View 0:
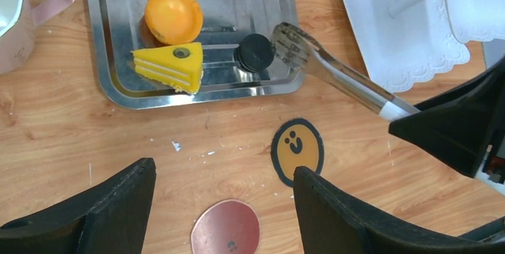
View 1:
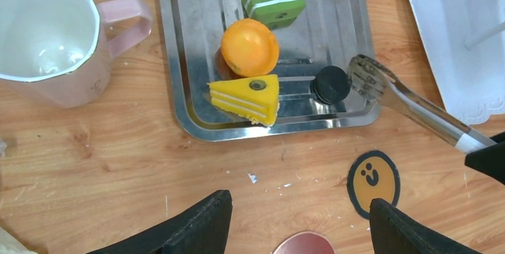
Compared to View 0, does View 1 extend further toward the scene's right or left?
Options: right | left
left

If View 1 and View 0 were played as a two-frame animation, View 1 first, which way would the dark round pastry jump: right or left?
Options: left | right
left

